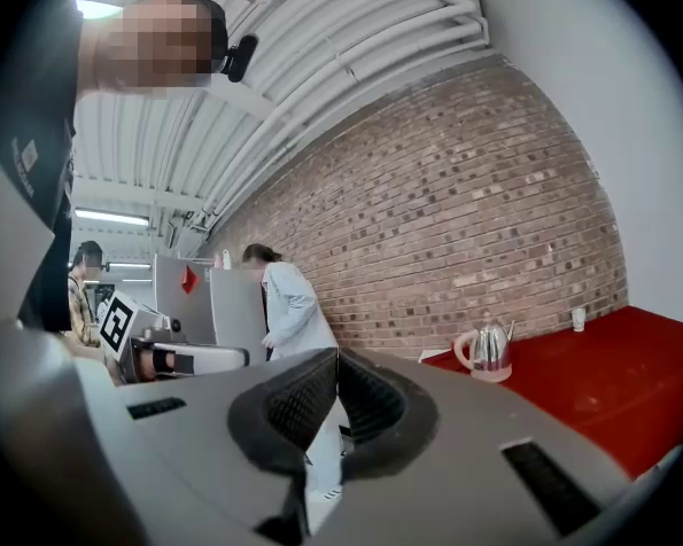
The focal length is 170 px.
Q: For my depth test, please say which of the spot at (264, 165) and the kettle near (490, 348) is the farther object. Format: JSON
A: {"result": "spot at (264, 165)"}
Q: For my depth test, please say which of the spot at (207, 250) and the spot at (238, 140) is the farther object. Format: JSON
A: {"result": "spot at (207, 250)"}
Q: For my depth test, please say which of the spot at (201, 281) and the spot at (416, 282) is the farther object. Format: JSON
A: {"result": "spot at (201, 281)"}
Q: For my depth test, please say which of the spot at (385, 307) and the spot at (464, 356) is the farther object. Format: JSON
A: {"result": "spot at (385, 307)"}
